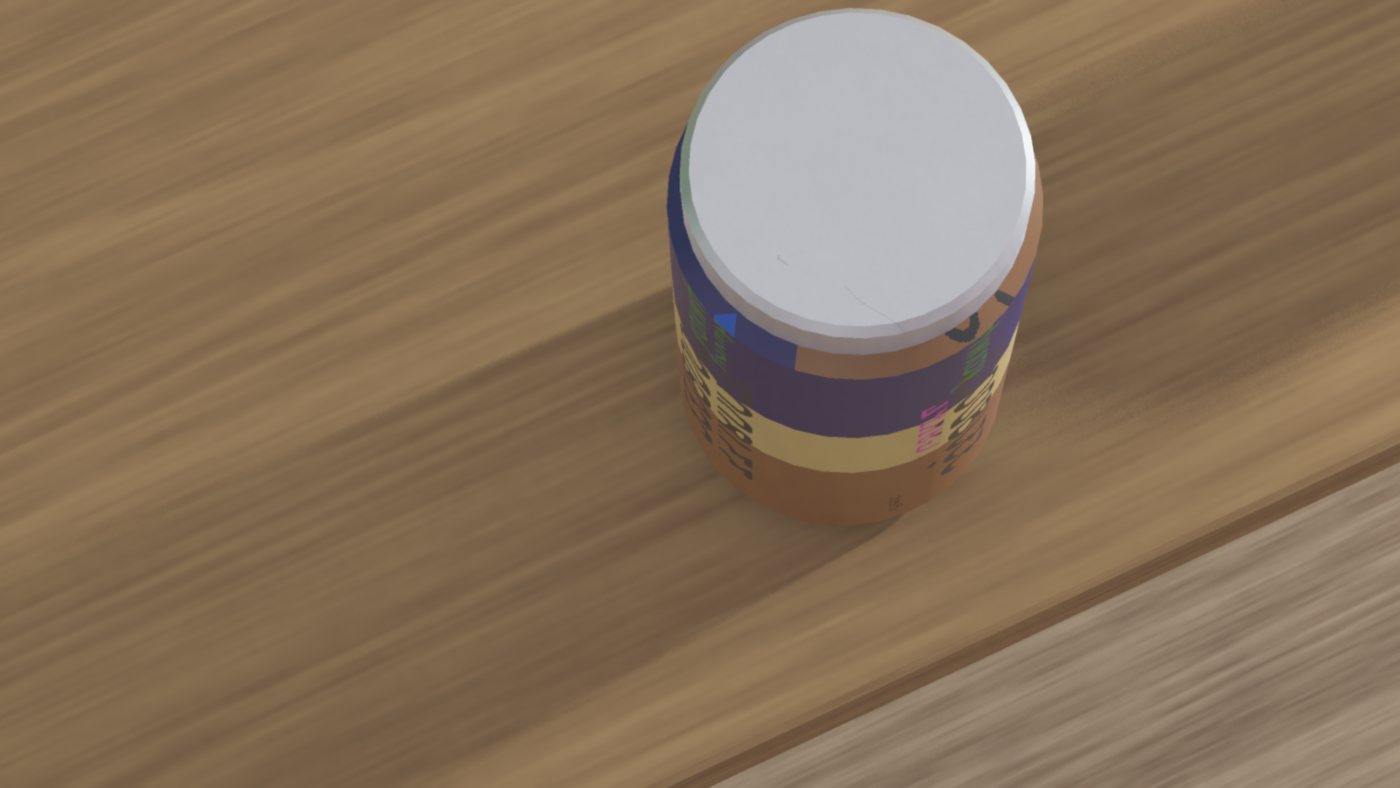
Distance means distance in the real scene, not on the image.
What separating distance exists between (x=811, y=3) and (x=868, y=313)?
202 millimetres

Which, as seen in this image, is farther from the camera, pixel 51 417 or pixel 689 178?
pixel 51 417

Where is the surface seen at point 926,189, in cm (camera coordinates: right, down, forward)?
(4.9, -4.4, 65.7)

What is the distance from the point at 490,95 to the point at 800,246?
0.634 feet

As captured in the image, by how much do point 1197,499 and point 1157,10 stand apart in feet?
0.45

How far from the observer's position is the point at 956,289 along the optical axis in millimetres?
650

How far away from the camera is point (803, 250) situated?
653 mm

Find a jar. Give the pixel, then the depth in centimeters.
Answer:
(850, 262), 65.2 centimeters

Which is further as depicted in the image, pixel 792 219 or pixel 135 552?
pixel 135 552

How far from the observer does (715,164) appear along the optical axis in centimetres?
65.9

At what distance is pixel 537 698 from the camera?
0.77 meters

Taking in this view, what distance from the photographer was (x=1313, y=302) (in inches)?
31.54

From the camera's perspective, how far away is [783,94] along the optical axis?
2.179 ft

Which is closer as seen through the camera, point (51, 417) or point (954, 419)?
point (954, 419)

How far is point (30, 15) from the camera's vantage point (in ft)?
2.73

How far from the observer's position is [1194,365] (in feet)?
2.61

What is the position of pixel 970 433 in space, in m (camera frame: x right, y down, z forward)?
(0.066, 0.010, 0.748)

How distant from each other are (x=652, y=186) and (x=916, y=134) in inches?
6.48
